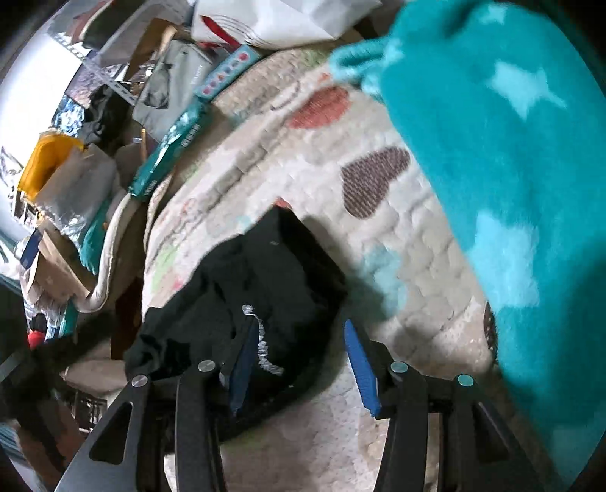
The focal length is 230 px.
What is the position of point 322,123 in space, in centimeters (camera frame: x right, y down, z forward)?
(3.1, -18.5, 27.5)

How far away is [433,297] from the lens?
0.444ft

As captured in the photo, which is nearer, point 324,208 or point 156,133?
point 324,208

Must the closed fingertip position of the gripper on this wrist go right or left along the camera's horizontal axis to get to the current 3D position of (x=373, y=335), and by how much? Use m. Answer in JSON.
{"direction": "right", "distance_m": 0.050}

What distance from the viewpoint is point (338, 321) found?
16.8 centimetres

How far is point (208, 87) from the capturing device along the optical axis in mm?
484

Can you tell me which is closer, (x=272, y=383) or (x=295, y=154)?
(x=272, y=383)

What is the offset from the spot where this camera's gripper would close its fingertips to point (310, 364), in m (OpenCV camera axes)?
(0.007, 0.038, 0.025)

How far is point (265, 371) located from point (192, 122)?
22.24 inches

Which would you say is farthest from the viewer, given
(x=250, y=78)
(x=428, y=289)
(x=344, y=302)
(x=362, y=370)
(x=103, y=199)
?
(x=103, y=199)

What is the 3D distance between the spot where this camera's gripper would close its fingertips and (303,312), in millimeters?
17

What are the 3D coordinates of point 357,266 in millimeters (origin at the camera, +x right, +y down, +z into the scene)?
(45, 5, 179)

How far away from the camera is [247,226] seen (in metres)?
0.29

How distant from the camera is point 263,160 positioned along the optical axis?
1.062ft

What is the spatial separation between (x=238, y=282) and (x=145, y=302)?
12.79 inches

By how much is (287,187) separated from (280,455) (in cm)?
27.6

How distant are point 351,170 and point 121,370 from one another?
1.42 m

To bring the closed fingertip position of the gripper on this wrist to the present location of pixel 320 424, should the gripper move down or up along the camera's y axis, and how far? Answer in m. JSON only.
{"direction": "down", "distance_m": 0.081}

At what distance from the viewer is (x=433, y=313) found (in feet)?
0.43

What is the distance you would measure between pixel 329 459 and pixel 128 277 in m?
0.81

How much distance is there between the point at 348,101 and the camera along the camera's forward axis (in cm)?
26.2

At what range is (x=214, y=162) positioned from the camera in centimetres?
43.4

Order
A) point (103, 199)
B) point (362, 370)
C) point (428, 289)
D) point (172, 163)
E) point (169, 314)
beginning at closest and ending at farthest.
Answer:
1. point (362, 370)
2. point (428, 289)
3. point (169, 314)
4. point (172, 163)
5. point (103, 199)

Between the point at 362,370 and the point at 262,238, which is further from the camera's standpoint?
the point at 262,238

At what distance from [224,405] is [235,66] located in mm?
691

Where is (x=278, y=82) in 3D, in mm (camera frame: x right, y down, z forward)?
(-52, -423, 434)

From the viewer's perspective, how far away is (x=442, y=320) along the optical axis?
12.6 centimetres
